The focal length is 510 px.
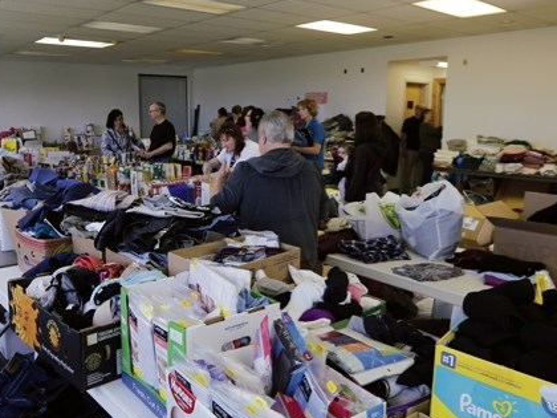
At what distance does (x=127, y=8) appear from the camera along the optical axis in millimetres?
5033

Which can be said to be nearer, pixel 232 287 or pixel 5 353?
pixel 232 287

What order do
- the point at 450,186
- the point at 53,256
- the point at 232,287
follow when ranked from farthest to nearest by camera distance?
the point at 450,186 → the point at 53,256 → the point at 232,287

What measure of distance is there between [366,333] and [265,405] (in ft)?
2.22

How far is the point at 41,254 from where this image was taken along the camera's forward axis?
240 cm

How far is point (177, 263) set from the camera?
5.72 feet

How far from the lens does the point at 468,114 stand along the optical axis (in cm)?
729

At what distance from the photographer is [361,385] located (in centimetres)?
127

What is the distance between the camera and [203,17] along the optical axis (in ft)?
18.4

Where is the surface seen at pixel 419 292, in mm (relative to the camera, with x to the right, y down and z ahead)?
(641, 384, 2419)

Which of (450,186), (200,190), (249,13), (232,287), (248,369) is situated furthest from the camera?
(249,13)

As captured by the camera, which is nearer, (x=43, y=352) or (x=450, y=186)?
(x=43, y=352)

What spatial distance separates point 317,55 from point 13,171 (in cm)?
614

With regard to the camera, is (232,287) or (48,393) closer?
(232,287)

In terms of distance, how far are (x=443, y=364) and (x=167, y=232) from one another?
123 centimetres

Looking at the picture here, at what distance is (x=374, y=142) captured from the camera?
572cm

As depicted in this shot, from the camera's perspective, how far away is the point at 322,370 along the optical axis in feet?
3.99

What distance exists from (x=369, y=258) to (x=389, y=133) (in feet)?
18.0

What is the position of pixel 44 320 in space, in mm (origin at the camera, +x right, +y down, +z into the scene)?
(-757, 359, 1600)

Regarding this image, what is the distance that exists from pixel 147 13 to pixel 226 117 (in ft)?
11.6

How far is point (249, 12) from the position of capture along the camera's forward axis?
17.4 ft

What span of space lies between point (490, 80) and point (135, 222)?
20.4 feet

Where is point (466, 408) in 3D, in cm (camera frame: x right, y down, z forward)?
(39, 42, 111)
